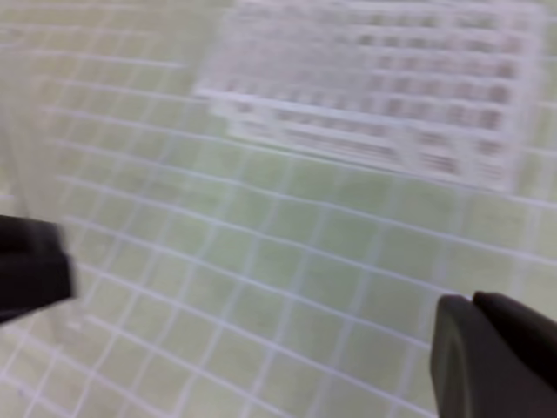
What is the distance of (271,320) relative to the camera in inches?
15.59

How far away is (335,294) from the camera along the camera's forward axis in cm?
38.5

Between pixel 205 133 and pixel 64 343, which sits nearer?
pixel 64 343

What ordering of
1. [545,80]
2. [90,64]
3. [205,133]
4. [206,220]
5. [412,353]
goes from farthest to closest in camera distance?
[90,64]
[205,133]
[206,220]
[545,80]
[412,353]

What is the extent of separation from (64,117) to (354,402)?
44.4 cm

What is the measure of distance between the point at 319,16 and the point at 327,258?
189 mm

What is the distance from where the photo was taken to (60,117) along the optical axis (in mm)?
599

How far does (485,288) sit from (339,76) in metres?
0.178

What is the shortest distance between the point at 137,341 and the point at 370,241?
0.205 metres

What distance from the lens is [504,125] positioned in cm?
31.8

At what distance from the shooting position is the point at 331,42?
401 mm

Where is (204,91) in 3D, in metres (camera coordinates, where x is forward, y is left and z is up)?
(0.436, 0.053, 0.110)

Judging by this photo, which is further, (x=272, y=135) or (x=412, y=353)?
(x=272, y=135)

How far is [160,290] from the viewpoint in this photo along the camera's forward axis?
446 millimetres

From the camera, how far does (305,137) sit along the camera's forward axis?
1.423 feet

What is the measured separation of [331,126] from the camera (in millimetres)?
405

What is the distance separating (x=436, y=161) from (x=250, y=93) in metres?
0.150

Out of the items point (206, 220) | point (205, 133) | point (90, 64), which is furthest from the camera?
point (90, 64)

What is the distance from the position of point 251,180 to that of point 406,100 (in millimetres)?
155

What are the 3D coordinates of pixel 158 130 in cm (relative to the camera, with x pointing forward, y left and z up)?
(53.0, 11.0, 9.4)

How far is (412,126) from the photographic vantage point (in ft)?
1.125

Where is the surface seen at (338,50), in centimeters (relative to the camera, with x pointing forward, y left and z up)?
(39.6, -5.1, 12.9)

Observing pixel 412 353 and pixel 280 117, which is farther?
pixel 280 117
